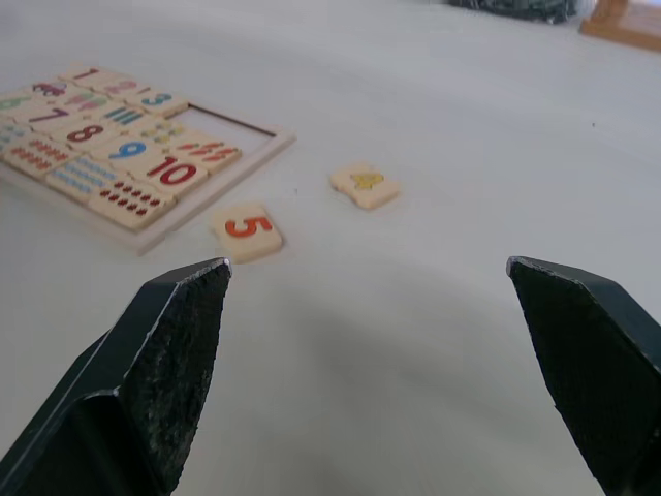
How far away from the viewer does the spot at x=564, y=416 sit?
Answer: 8.0 cm
camera to the spot at x=303, y=304 distance pls
Answer: 16.8 cm
Work out which of the spot at x=599, y=341 and the spot at x=166, y=146 is closer to the camera.
Answer: The spot at x=599, y=341
